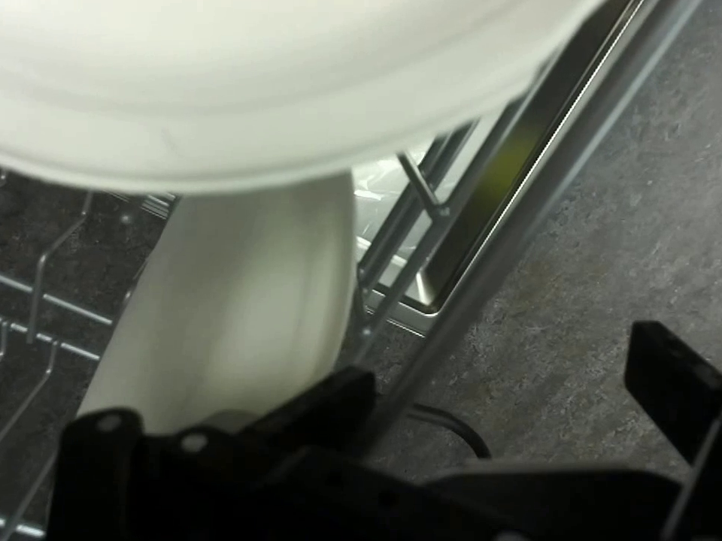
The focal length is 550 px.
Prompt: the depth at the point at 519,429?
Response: Approximately 40.6 in.

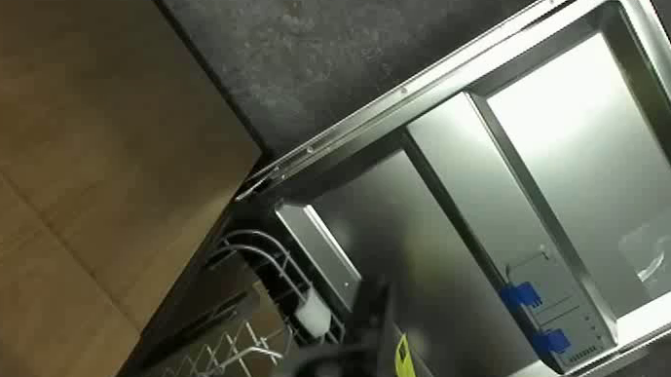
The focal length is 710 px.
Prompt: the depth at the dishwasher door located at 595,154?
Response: Approximately 39.6 in.

